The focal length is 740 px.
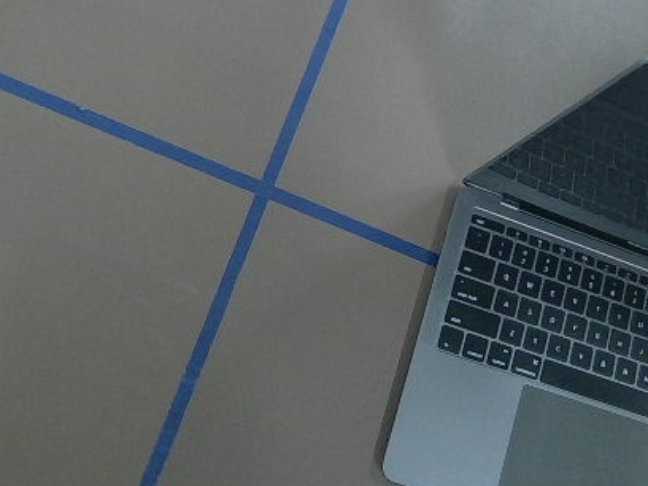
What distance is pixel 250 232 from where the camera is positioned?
0.510m

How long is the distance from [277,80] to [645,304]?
325mm

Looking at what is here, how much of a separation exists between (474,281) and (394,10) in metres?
0.211

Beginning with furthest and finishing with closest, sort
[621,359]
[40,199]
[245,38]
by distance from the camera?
[621,359] > [245,38] > [40,199]

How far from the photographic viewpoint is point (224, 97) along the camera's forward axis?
51.3cm

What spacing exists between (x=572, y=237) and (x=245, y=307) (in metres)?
0.250

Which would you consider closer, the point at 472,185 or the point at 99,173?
the point at 99,173

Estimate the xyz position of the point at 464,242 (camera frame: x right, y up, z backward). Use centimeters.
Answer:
(10.2, 0.1, -53.6)

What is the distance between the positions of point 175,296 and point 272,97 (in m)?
0.154

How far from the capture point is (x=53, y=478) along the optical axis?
1.548ft

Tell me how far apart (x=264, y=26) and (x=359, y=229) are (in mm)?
162

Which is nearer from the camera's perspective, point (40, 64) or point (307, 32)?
point (40, 64)

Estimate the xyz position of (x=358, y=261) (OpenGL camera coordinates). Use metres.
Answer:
(0.024, -0.013, -0.524)

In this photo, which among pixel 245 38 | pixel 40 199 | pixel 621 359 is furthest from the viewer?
pixel 621 359

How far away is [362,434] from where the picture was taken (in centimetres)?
51.5

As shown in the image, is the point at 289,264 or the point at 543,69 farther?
the point at 543,69

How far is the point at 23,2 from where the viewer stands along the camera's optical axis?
0.489 meters

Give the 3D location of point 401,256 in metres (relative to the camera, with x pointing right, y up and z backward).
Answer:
(0.055, -0.010, -0.531)

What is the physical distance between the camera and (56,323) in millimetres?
479

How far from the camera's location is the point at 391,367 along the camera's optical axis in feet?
1.717

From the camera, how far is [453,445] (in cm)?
52.2

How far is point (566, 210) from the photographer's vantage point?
53.8 centimetres

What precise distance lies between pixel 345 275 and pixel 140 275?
140 mm
